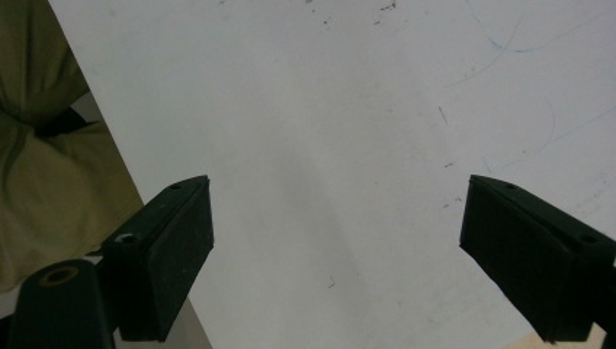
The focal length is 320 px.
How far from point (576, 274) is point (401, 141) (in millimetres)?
190

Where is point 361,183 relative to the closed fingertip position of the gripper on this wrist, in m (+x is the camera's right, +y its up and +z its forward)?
(0.032, -0.001, 0.130)

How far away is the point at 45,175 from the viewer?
0.353m

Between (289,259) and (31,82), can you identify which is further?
(31,82)

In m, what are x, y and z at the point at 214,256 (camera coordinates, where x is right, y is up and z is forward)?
(-0.070, -0.062, 0.237)

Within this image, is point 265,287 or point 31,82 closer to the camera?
point 265,287

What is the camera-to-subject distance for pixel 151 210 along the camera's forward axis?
3.07 inches

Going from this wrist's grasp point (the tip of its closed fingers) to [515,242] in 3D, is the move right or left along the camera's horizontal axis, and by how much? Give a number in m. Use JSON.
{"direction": "right", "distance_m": 0.042}

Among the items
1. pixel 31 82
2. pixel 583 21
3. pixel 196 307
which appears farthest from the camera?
pixel 31 82

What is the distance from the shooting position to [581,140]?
0.250 metres

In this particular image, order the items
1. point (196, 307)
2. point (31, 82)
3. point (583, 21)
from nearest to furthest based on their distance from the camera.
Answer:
point (196, 307), point (583, 21), point (31, 82)

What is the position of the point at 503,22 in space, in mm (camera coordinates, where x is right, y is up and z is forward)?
(159, 123, 254)

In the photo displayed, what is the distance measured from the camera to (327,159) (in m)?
0.243

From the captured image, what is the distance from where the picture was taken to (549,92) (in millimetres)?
252

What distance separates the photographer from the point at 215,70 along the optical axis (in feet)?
0.803

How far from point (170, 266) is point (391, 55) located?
0.232 meters

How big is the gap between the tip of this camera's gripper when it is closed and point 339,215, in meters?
0.132

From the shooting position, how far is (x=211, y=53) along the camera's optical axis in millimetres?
245

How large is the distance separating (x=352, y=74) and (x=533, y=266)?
202mm

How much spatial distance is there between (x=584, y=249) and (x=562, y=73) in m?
0.263

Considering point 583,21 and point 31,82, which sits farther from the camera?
point 31,82

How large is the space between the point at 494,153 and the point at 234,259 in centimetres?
21.8

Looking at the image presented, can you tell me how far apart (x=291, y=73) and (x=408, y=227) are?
15.0 cm

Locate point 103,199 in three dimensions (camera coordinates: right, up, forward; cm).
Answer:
(-23.1, -2.9, 35.5)

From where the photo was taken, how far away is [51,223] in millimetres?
345

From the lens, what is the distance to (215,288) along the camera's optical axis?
0.772 ft

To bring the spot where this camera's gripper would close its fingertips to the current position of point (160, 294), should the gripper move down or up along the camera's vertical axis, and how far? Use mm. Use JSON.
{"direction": "down", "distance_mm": 19}
